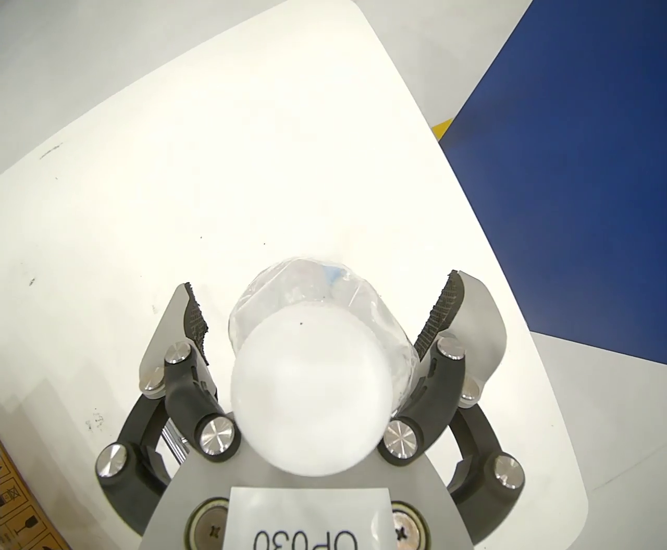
> What is the distance between point column 182, row 69 and point column 403, row 39, measured point to point? (in centimeters) Just the number.
101.7
> What is the distance between point column 425, row 93 and point column 76, row 87, measured point to point? (in centimeters) Just the number.
146.3
> What is the distance between point column 211, row 20 and point column 280, row 19, measured point to point? (in centimeters) Just the number.
112.7
> Ranking point column 403, row 39 and point column 76, row 87 by distance from the camera, which comes out farther?
point column 76, row 87
> Give me the range from the camera to point column 425, row 93. (in centimeters) Just the number.
84.9
